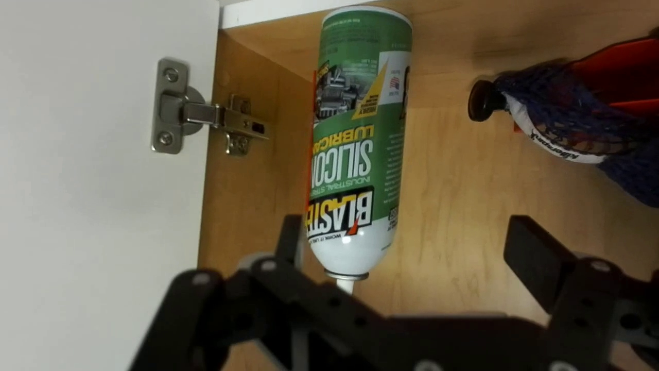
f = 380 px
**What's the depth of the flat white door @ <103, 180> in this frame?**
24.5 cm

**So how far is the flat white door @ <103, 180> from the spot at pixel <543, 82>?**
33.5 cm

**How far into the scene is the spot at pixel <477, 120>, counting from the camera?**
36.4 cm

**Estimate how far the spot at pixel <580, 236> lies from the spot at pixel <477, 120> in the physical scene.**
18.1 cm

